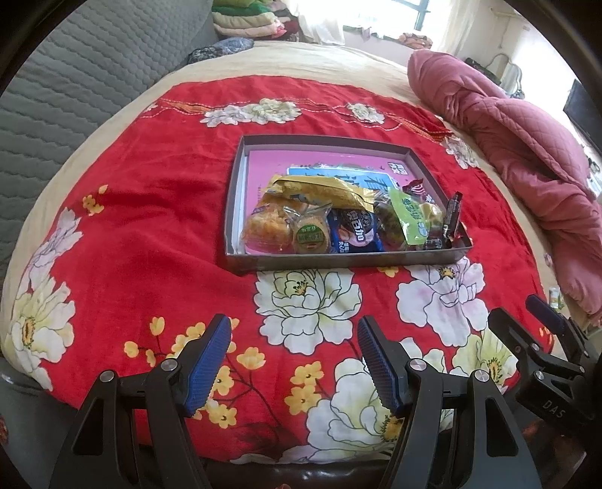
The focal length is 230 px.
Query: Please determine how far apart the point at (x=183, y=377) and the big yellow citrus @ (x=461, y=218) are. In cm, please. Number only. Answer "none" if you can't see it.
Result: none
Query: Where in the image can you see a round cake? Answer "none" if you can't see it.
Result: (x=309, y=233)
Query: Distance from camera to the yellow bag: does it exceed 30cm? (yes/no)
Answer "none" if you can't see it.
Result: no
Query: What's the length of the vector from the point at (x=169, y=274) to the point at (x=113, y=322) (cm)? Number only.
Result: 8.3
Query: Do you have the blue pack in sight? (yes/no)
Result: yes
